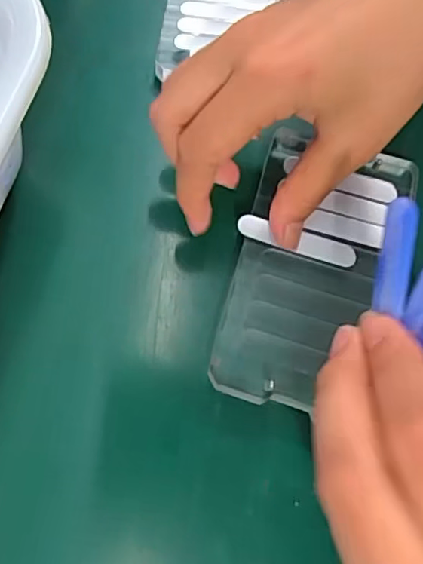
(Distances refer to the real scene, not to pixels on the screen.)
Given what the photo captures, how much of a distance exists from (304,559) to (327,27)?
0.187 m

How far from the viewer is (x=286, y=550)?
8.72 inches

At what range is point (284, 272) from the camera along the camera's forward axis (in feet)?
0.794

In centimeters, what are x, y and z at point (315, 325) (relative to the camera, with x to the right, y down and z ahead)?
(4.1, 1.5, 23.6)

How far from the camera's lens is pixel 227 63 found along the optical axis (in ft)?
0.628

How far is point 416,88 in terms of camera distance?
7.62 inches

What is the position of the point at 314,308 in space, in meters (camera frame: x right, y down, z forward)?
(0.041, 0.008, 0.238)

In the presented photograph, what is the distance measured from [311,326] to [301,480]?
0.057 meters

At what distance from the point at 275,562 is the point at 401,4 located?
20.0 cm

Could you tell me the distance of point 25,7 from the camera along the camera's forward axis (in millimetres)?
178

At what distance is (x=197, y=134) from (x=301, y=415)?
0.387 feet

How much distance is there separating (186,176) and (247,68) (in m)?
0.048

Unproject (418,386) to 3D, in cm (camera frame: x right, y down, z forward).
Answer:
(4.7, 2.2, 14.0)

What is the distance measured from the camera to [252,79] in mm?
180

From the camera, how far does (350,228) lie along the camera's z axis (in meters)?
0.250

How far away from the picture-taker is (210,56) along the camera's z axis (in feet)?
0.642

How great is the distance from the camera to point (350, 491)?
0.135 meters
